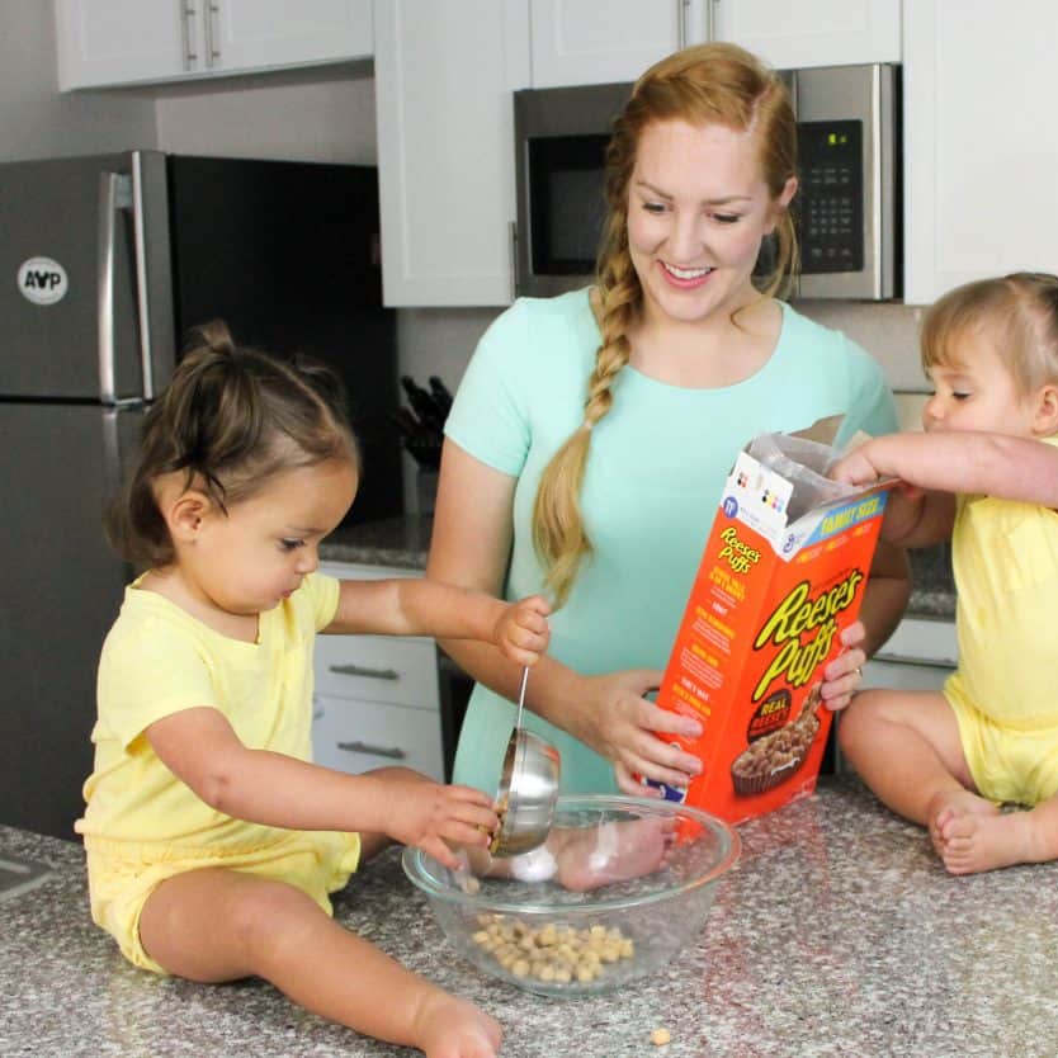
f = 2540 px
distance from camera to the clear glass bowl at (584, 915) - 1.80 m.
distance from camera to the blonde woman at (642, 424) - 2.42 m.
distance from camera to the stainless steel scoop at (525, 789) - 1.86 m.
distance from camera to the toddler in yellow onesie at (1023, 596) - 2.12 m.
